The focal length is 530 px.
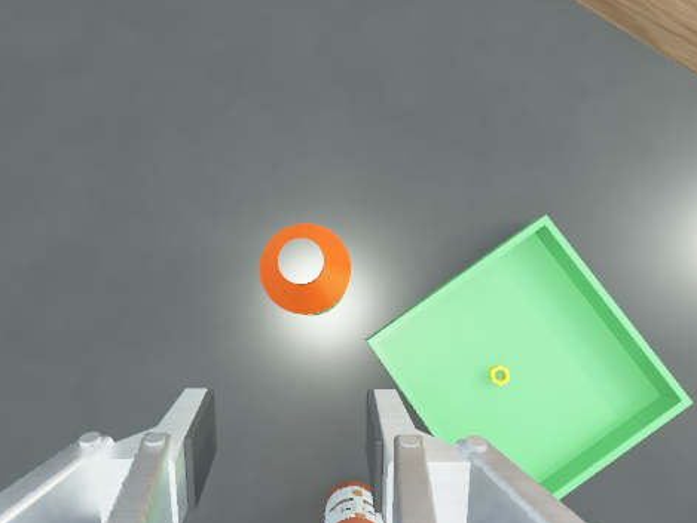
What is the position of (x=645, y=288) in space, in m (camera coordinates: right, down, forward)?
(0.278, 0.026, 0.520)

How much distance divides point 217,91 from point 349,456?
1.258 feet

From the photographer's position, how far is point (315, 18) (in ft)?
1.778

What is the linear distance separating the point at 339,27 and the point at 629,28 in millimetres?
412

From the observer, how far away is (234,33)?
0.538 meters

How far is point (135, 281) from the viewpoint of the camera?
1.662 ft

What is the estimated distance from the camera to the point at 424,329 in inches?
19.96

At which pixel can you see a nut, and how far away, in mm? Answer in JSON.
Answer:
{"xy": [504, 378], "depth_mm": 499}

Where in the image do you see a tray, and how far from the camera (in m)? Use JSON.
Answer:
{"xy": [547, 352], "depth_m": 0.508}

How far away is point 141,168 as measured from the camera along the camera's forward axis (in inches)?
20.45

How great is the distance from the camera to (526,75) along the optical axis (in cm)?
54.1

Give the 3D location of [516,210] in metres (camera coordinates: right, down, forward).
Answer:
(0.162, -0.050, 0.525)

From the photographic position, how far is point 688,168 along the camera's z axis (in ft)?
1.754

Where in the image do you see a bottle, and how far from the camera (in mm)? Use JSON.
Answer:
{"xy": [305, 269], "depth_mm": 341}

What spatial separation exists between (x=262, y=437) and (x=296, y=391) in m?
0.054

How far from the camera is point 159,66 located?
1.745ft

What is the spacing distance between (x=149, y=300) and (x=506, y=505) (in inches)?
18.03
